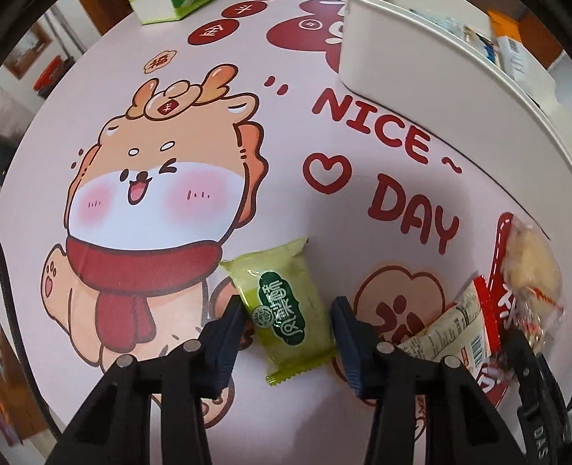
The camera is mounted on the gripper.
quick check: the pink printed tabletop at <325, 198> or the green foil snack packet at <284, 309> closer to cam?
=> green foil snack packet
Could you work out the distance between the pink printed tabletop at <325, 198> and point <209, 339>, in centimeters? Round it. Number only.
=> 10
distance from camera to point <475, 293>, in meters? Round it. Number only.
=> 0.11
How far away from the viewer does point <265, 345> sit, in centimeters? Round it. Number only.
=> 11
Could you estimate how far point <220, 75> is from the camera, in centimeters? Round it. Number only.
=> 16
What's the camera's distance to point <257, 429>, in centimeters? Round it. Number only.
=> 11
